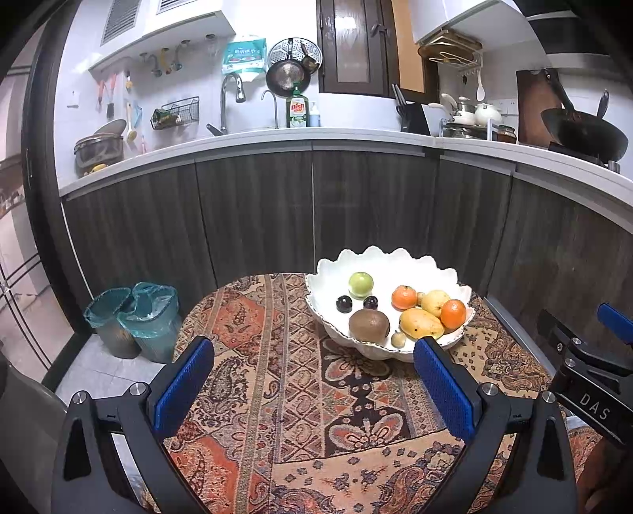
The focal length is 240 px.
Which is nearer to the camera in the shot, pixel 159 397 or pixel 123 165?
pixel 159 397

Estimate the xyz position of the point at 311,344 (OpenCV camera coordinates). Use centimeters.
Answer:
(-0.4, 11.7, 36.2)

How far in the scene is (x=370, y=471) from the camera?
184mm

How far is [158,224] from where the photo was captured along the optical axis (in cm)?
79.3

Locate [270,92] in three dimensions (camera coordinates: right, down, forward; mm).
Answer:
(-223, -906, 998)

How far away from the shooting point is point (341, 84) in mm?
1067

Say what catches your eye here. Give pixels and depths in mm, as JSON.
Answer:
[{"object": "yellow mango", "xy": [420, 324], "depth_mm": 335}, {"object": "white scalloped bowl", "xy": [400, 262], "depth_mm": 487}, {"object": "green apple", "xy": [360, 284], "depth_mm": 434}, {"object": "brown kiwi", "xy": [369, 324], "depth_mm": 327}]

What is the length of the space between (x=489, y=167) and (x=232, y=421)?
74.1 cm

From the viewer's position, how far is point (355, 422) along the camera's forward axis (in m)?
0.24

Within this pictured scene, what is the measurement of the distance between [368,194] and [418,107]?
739 millimetres

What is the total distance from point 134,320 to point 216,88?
1.22 metres

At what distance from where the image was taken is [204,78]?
0.95 meters

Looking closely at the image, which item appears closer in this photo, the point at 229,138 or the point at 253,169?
the point at 229,138

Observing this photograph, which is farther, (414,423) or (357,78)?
(357,78)

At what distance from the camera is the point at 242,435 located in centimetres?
22.2

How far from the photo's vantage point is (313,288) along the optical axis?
40.4 centimetres

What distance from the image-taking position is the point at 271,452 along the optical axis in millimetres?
207

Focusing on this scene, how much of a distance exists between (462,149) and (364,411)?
2.298 ft
